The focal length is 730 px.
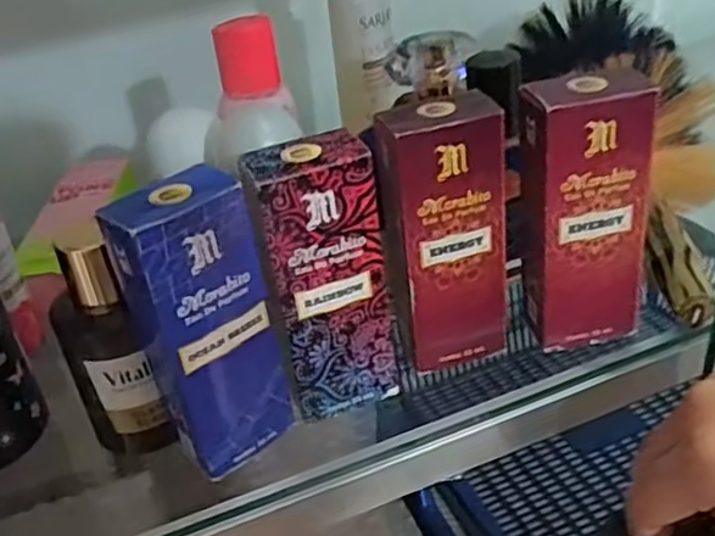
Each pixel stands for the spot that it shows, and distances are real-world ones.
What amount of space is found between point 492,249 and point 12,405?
0.20 meters

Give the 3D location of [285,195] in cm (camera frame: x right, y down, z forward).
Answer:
(-2.4, -2.4, 23.9)

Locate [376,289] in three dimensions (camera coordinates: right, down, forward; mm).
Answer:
(7, 8, 271)

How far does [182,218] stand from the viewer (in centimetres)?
22.4

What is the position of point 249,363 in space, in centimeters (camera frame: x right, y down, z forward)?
(-3.9, 3.5, 26.3)

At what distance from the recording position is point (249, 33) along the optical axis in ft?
1.05

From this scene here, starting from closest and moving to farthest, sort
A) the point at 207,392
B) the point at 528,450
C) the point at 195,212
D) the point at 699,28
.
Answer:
1. the point at 195,212
2. the point at 207,392
3. the point at 528,450
4. the point at 699,28

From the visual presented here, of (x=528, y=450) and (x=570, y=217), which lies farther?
(x=528, y=450)

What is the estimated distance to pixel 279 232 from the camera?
0.802 ft

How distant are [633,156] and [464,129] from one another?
0.06m

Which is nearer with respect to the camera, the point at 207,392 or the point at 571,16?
the point at 207,392

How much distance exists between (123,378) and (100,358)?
12 millimetres

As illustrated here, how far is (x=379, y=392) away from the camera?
0.965 feet

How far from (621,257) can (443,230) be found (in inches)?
2.92

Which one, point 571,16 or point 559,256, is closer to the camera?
point 559,256

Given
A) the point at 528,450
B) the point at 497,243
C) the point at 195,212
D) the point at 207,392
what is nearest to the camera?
the point at 195,212

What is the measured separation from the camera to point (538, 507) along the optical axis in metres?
0.43

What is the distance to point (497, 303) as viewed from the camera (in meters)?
0.30

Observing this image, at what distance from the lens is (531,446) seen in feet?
1.54

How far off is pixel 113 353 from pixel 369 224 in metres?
0.11

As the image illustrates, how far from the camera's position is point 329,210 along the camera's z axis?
247 mm

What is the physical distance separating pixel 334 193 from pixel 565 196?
0.295 ft

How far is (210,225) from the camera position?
0.23 m
